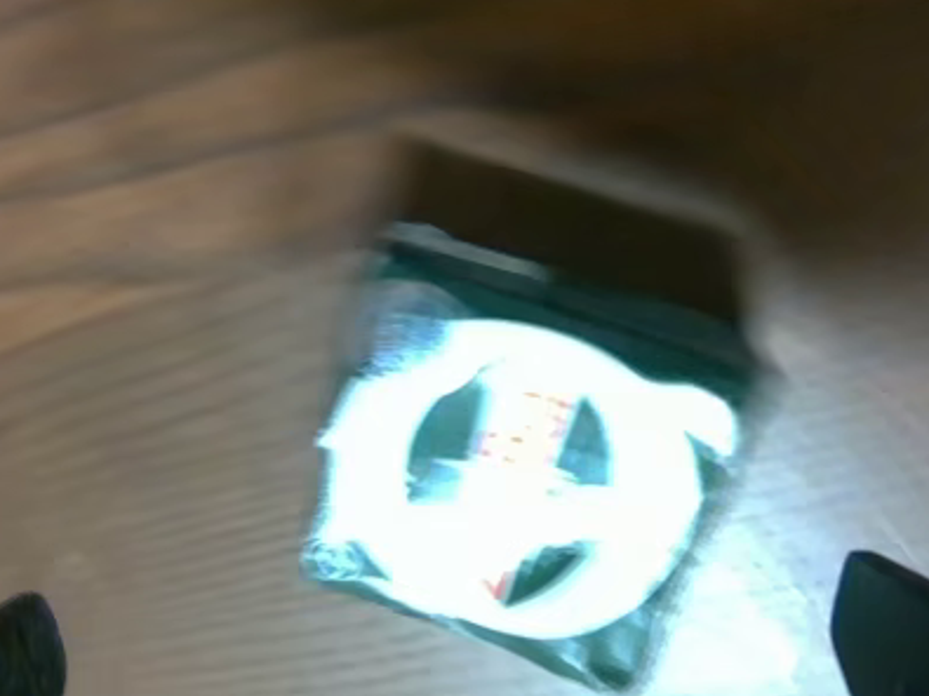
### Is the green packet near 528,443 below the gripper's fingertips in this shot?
No.

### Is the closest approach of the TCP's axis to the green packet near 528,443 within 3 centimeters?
yes

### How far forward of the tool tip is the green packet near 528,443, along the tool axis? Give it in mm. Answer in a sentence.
Ignoring sideways offset, the green packet near 528,443 is ahead of the fingertips along the approach axis by 32 millimeters.

